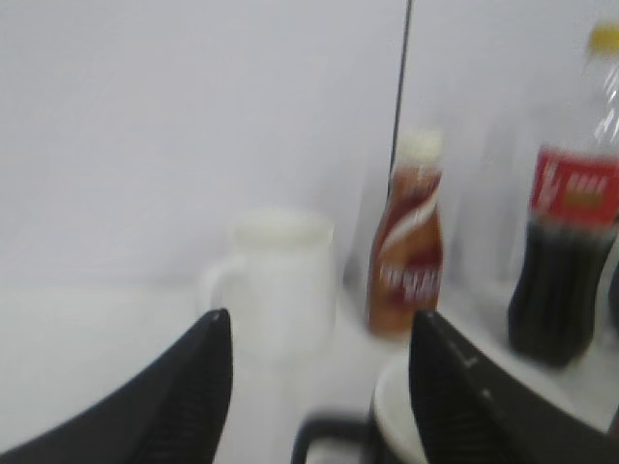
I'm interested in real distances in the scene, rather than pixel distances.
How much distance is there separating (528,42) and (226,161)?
0.285 m

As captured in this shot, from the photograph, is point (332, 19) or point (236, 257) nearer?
point (236, 257)

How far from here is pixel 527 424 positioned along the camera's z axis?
0.232 feet

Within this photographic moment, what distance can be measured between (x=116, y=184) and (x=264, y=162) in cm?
13.1

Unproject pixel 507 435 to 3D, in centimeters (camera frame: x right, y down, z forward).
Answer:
(2.8, 3.1, 6.8)

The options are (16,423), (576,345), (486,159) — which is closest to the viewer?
(16,423)

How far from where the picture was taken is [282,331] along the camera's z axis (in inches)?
13.44

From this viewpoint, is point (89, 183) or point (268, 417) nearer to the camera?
point (268, 417)

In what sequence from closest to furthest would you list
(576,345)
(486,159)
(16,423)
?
1. (16,423)
2. (576,345)
3. (486,159)

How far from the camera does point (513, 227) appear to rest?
18.85 inches

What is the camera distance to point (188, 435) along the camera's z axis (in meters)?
0.084

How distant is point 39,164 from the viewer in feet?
1.344

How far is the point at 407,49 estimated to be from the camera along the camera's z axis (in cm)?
41.1

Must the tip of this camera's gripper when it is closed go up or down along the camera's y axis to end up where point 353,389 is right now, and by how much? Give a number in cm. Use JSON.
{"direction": "down", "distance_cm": 8.3}

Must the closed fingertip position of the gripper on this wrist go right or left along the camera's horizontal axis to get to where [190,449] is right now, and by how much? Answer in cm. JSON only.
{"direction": "left", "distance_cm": 2.4}

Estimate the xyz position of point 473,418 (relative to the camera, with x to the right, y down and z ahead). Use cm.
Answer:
(2.7, 3.3, 7.8)

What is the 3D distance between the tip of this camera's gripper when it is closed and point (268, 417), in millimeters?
202

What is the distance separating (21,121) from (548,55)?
0.455m

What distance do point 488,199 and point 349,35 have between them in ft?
0.677

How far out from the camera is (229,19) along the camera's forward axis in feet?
1.273

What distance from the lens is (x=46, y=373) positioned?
1.077ft

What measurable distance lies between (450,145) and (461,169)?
2.7 cm

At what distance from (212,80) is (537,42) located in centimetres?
28.4

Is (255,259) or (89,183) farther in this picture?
(89,183)

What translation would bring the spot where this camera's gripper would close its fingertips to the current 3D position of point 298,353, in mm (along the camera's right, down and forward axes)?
(-11, 66, 230)

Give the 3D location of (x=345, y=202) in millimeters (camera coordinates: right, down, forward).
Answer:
(34, -13, 452)

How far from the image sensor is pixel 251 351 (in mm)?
348
